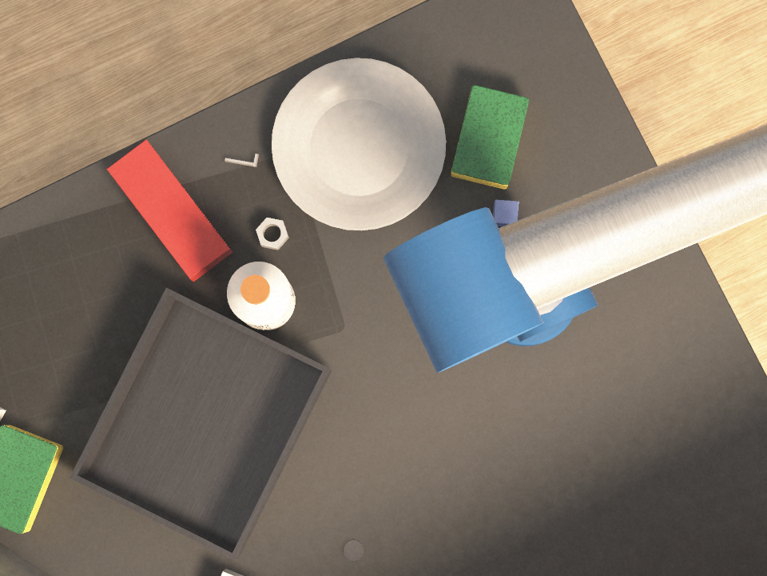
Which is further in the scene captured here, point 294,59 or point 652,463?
point 294,59

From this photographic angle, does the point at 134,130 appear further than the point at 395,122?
Yes

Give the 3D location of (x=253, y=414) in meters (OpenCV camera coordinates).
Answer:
(-0.145, 0.142, 1.702)

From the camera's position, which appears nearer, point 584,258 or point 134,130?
point 584,258

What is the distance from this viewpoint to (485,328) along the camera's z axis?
109.6 centimetres

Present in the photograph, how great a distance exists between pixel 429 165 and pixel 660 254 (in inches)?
22.36

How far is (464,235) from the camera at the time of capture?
110.4 cm

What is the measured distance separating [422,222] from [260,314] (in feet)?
0.776

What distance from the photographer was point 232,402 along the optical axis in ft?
5.588

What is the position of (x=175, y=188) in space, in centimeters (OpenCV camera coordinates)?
(-23.2, -11.1, 169.3)

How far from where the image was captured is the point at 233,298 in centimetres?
160.7

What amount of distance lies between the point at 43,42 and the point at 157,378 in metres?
1.070

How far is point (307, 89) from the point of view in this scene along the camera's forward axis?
1.720m

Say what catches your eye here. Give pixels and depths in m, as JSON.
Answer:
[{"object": "sponge", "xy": [490, 137], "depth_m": 1.699}, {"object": "nut", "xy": [271, 223], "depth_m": 1.708}]

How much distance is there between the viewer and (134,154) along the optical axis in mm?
1697

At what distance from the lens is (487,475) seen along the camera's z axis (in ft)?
5.575

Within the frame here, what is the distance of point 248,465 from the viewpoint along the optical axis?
1697 mm

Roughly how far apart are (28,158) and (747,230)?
1.217 metres
